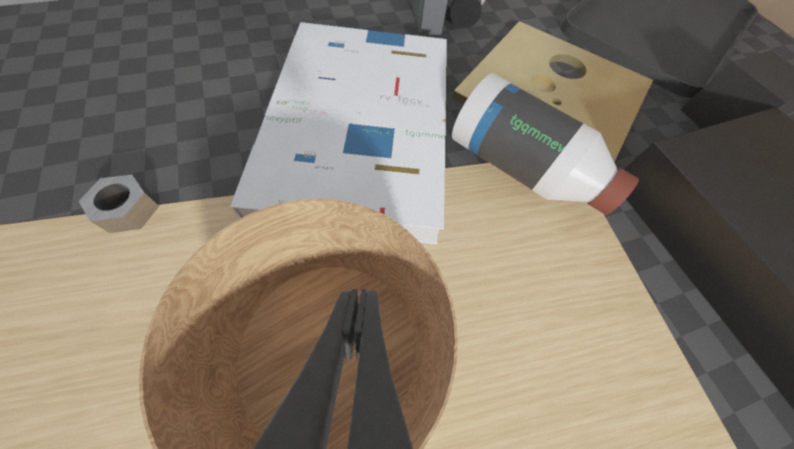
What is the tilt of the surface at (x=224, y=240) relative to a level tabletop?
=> 90 deg
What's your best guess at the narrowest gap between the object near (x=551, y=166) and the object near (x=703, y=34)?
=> 16 centimetres
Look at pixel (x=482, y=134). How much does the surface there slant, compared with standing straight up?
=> 17 deg
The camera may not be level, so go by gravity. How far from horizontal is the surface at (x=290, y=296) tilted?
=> 0 deg
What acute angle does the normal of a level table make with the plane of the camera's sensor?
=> 62 deg
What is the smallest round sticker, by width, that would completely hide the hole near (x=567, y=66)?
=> 4 centimetres
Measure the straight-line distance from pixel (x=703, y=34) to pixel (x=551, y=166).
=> 34 centimetres
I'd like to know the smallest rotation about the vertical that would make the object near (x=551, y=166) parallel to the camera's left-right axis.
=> 40 deg
